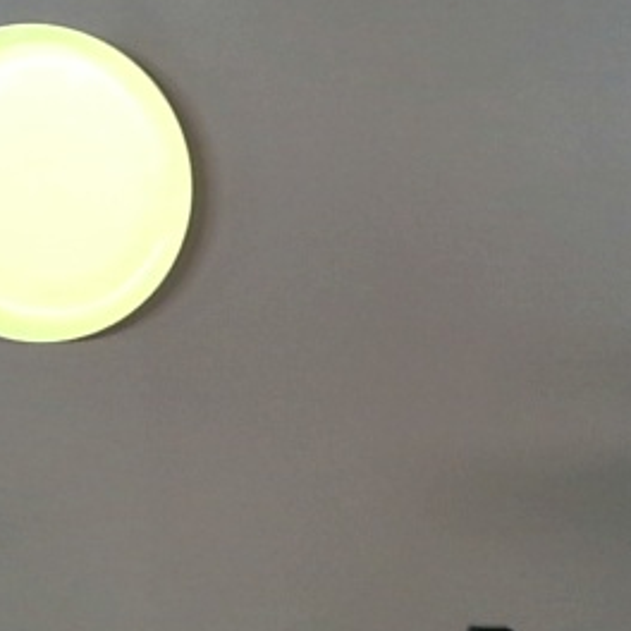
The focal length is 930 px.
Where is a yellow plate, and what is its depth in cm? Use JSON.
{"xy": [37, 185], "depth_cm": 55.5}
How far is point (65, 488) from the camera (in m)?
0.586
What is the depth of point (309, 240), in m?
0.555
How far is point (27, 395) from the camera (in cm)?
57.9
